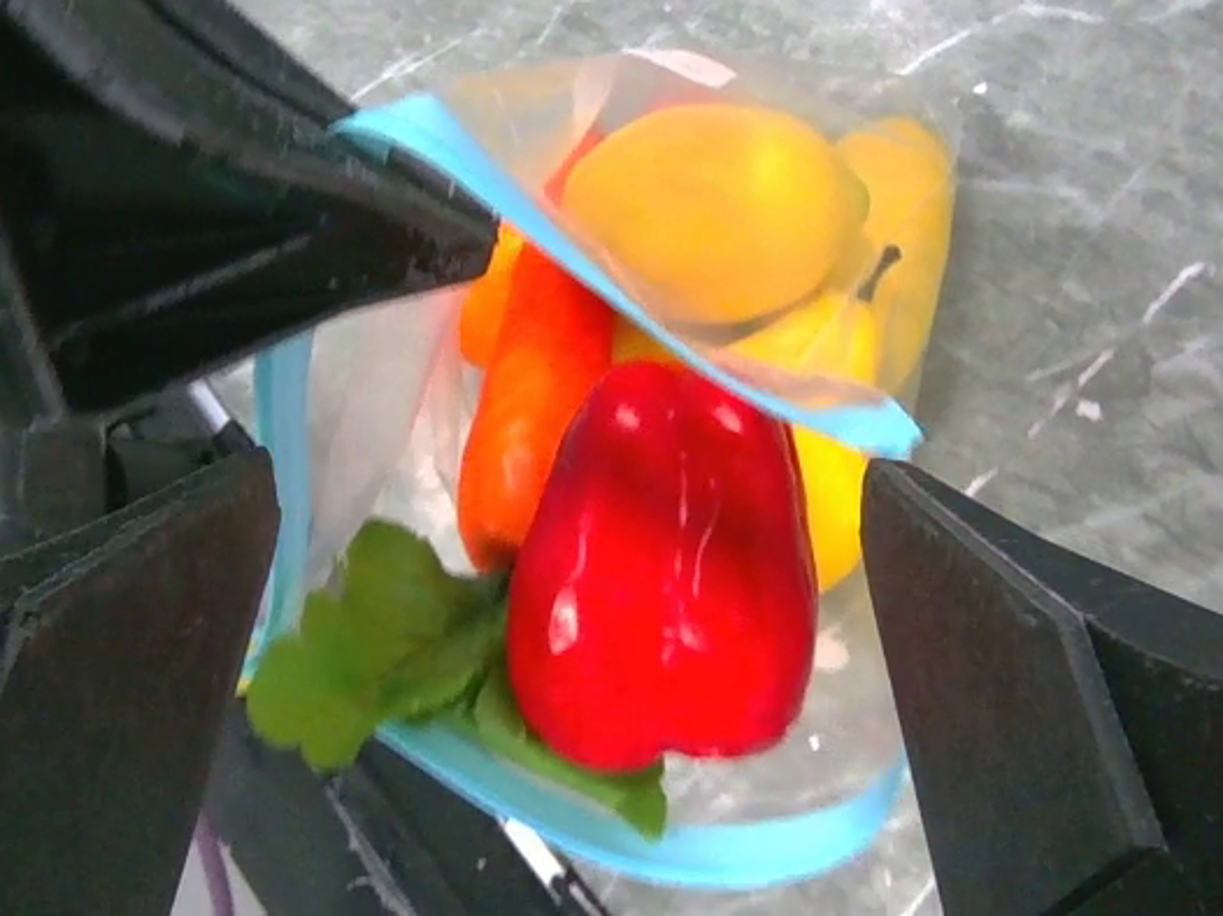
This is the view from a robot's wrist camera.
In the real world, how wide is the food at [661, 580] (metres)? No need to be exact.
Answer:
0.06
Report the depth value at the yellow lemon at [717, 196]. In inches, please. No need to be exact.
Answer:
11
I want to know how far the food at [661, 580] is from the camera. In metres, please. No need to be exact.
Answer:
0.21
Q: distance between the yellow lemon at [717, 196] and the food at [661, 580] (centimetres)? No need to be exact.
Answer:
11
